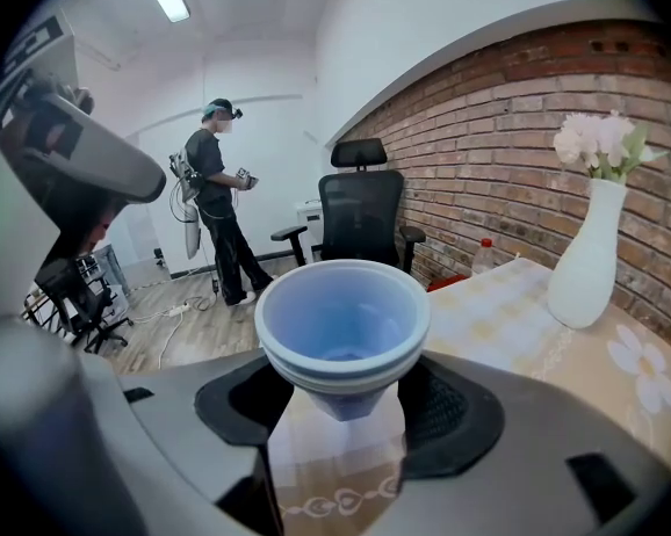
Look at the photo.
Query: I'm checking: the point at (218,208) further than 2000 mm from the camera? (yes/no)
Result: No.
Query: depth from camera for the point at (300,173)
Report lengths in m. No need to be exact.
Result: 2.08 m.
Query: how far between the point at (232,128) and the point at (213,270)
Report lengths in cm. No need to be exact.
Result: 193 cm.
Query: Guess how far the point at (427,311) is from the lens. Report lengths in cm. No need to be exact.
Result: 6 cm.
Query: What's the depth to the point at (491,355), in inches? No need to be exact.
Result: 6 in.
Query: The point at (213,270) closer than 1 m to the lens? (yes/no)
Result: No.
